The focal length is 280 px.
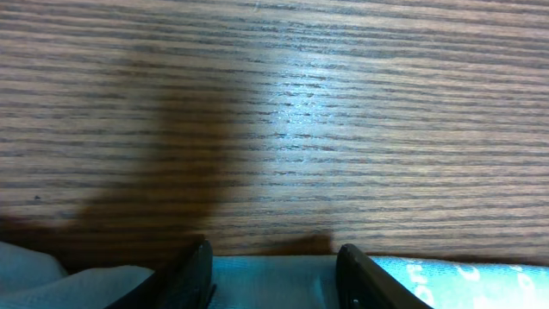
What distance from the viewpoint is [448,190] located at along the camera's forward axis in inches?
4.36

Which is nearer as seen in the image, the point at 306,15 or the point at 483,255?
the point at 306,15

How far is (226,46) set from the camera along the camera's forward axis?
92mm

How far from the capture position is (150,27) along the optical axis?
0.088 meters

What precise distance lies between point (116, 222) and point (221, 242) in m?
0.036

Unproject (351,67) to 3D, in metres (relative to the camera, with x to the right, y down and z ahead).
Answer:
(0.027, -0.031, 0.099)

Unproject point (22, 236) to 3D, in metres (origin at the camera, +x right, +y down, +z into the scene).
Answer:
(-0.081, 0.027, 0.090)

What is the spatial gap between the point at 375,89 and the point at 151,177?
0.084 m

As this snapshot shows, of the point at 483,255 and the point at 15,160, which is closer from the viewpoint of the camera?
the point at 15,160

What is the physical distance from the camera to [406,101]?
0.104 m

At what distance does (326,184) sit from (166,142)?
0.058m

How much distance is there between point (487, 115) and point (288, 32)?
85mm

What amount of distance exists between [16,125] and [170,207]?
5.3cm

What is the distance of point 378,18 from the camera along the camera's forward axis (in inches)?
3.89

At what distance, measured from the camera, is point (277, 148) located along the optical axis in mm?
99

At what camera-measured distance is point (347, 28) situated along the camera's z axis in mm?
98

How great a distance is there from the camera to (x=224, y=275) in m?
0.099

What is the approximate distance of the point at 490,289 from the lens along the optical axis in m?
0.110

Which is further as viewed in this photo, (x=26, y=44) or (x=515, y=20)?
(x=515, y=20)

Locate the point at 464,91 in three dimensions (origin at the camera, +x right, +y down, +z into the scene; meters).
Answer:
(0.073, -0.024, 0.107)

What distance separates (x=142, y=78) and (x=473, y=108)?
0.122m
